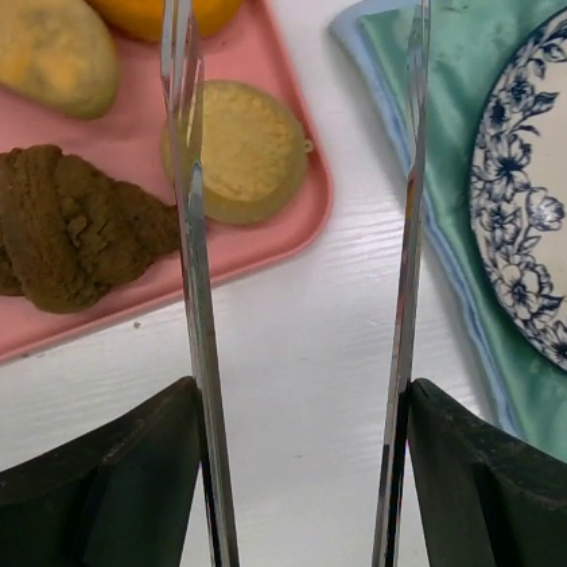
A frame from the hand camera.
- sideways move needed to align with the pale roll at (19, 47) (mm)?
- Left by 116 mm
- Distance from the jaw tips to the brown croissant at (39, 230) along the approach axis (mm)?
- 76 mm
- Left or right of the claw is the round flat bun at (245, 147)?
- Left
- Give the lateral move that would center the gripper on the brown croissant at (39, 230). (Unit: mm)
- Left by 105 mm
